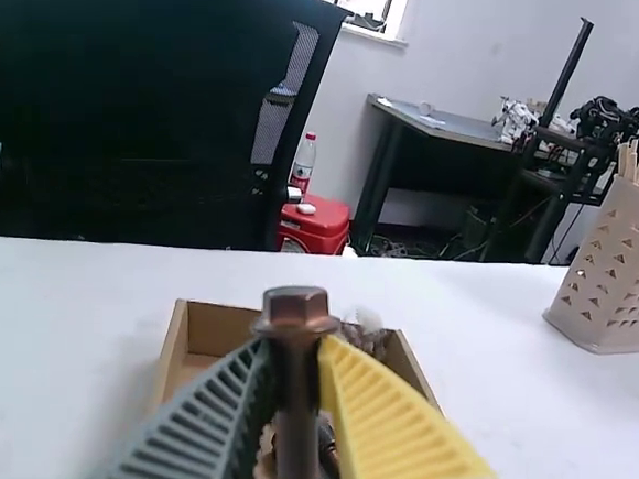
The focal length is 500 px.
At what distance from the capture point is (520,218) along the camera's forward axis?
2.270 m

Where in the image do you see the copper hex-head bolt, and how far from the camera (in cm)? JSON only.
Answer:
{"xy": [294, 400], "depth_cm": 11.8}

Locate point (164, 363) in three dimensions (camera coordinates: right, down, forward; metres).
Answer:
(-0.089, 0.071, 0.284)

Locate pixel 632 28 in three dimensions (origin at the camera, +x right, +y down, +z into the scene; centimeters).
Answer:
(161.7, -109.1, 260.8)

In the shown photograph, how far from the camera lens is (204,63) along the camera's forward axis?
757 mm

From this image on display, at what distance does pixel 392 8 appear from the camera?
7.704 ft

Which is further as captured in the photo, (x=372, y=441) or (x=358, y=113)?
(x=358, y=113)

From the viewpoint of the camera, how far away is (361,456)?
8.8 cm

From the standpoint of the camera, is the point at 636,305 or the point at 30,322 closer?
the point at 30,322

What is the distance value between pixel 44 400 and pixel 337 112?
7.457 feet

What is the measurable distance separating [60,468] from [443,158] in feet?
8.086

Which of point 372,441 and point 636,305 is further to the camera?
point 636,305

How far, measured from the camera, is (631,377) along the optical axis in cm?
48.1

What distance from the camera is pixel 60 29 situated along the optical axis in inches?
26.14

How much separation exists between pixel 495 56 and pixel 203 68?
2.165 meters

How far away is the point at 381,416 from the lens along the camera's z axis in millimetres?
95

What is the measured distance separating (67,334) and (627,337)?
1.763 feet

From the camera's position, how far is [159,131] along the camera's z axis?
2.567ft
